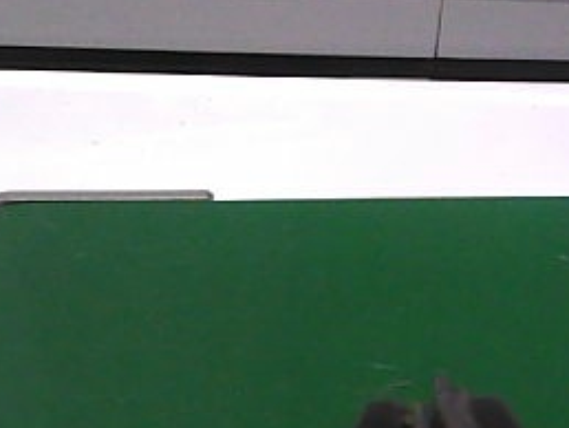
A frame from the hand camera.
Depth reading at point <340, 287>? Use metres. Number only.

0.365

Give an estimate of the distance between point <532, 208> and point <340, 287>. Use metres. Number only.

0.084

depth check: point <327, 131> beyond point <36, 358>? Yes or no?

yes

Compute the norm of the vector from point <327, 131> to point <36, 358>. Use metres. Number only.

0.244

